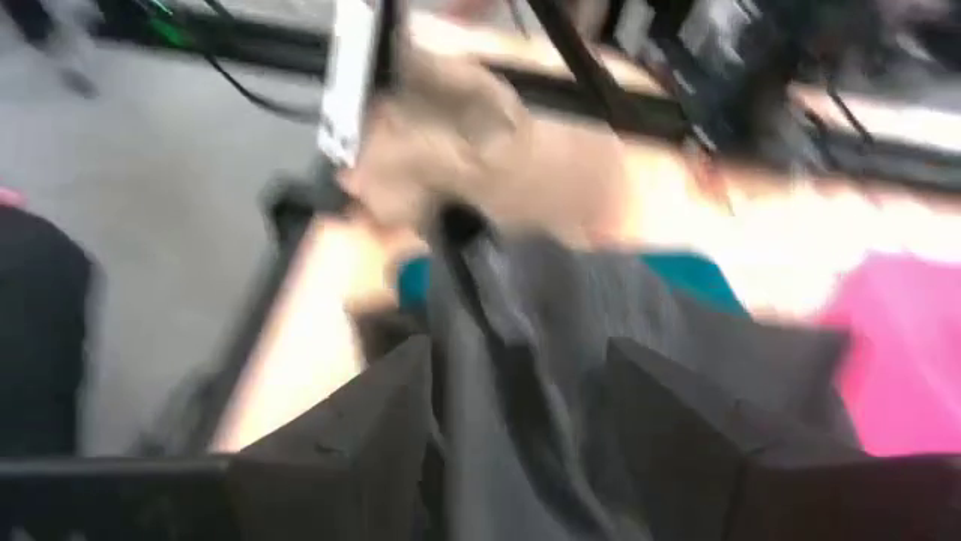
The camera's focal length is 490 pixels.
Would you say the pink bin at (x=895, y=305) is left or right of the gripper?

Right

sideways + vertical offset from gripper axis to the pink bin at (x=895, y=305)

Right by 24.2 cm; down by 6.5 cm

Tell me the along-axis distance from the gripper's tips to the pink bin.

17.0 cm

